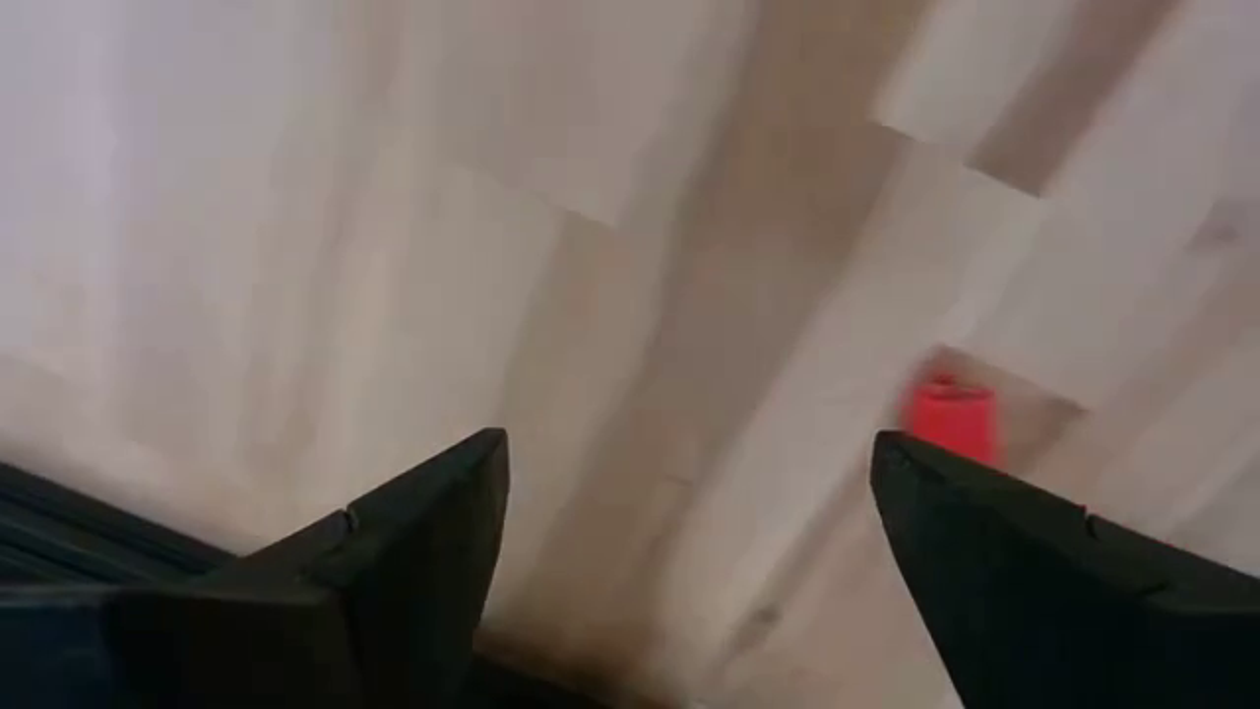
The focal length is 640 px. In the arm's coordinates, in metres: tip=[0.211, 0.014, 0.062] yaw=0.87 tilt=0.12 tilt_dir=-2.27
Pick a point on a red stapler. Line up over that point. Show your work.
Red stapler: at (951, 418)
Where the gripper would land: (703, 340)
Gap right in the image ≈ 0.068 m
Gap up in the image ≈ -0.019 m
Image right, in the arm's axes = (cos(yaw), sin(yaw)) = (cos(0.87), sin(0.87)) = (0.645, 0.764)
Image up, in the arm's axes = (-sin(yaw), cos(yaw)) = (-0.764, 0.645)
Move = gap right * image right + gap up * image up = 0.068 * (0.645, 0.764) + (-0.019) * (-0.764, 0.645) = (0.058, 0.040) m
Goal = tip + move = (0.211, 0.014) + (0.058, 0.040) = (0.269, 0.054) m
Length of the move = sqrt(0.058^2 + 0.040^2) = 0.070 m
Lined up before the move (within 0.02 m)? 0.070 >= 0.02, so no
